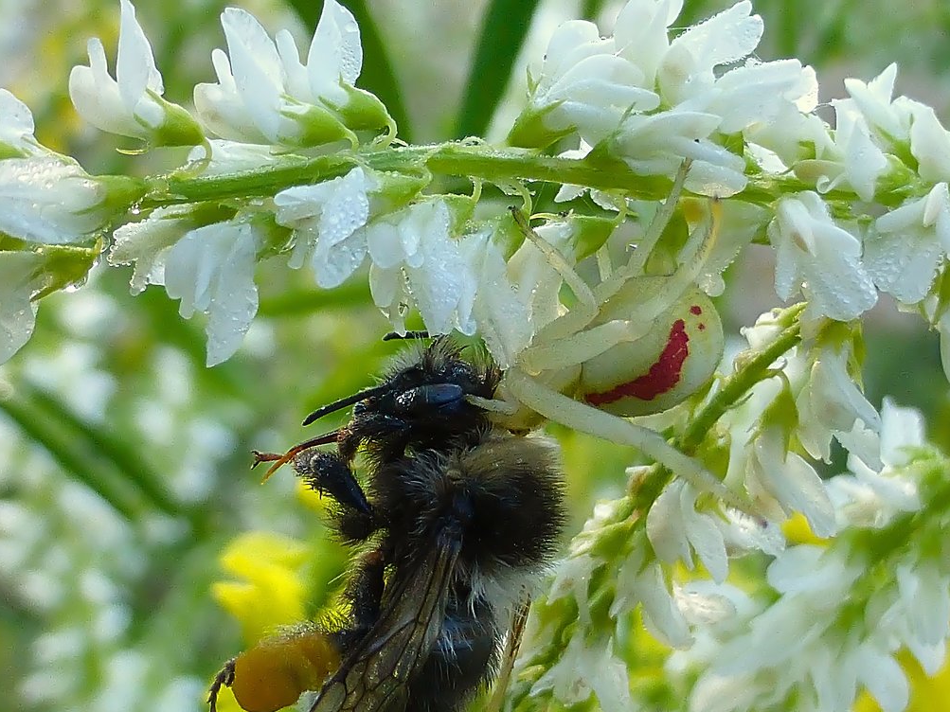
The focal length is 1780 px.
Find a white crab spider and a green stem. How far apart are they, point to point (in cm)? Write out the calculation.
White crab spider: at (621, 348), depth ≈ 6.0 cm
Green stem: at (462, 168), depth ≈ 5.5 cm
Offset across the image ≈ 0.8 cm
Depth offset = 6.0 - 5.5 = 0.5 cm
Distance = √(offset across the image² + depth offset²) = √(0.8² + 0.5²) = 0.9 cm
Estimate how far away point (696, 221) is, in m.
0.059
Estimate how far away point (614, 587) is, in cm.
6.6
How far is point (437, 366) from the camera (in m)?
0.070
